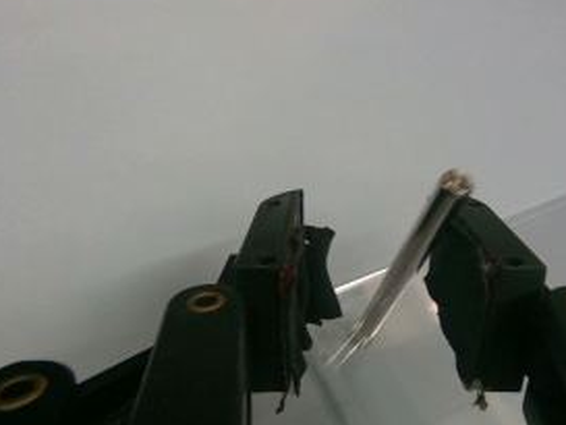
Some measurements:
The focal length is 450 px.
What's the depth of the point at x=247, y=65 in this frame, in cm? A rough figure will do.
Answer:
Around 21 cm
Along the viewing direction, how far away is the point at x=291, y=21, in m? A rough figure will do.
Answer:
Around 0.23 m
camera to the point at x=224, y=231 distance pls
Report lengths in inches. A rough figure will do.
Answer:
Around 6 in
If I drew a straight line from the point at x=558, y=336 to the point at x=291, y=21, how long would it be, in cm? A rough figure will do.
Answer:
Around 21 cm
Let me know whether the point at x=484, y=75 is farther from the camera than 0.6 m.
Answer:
No
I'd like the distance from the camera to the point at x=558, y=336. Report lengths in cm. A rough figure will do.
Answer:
Around 6 cm
